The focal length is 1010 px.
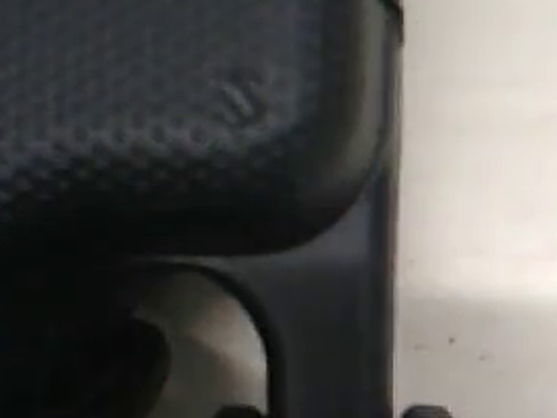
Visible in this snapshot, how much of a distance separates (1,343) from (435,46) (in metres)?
0.083

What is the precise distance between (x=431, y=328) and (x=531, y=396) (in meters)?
0.017

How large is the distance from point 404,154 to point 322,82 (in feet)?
0.204

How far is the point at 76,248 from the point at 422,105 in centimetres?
7.0

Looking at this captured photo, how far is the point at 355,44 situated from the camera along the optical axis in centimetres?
9.7

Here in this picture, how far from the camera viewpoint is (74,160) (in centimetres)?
9.6

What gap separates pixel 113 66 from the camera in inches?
3.76

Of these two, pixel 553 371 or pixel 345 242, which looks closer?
pixel 345 242

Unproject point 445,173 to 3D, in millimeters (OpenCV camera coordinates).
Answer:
(25, -5, 153)

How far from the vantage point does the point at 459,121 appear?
0.154m

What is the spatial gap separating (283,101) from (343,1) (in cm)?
1.1

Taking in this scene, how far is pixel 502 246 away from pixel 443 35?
3.4 centimetres

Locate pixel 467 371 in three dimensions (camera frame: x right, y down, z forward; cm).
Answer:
(2.8, 2.4, 14.8)

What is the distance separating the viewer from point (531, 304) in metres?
0.148

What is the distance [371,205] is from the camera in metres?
0.113

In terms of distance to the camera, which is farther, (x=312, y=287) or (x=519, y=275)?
(x=519, y=275)

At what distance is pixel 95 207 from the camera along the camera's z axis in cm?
9.7

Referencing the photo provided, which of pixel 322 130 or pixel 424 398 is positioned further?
pixel 424 398

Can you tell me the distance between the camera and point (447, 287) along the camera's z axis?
150mm

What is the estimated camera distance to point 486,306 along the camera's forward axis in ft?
0.488

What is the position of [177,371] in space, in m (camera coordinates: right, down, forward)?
(-0.015, 0.025, 0.154)
